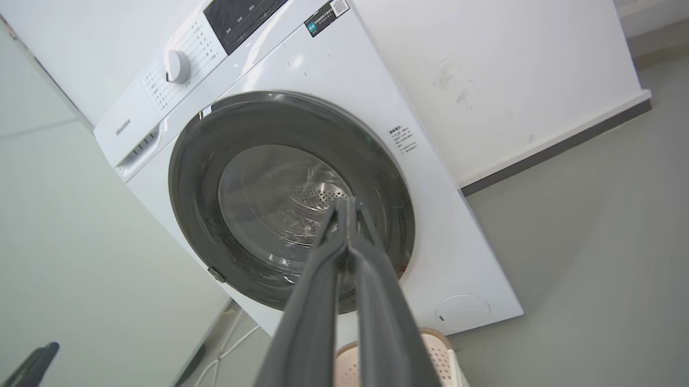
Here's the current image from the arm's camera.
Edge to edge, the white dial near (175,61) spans 4 centimeters.
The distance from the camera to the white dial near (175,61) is 44 centimeters.
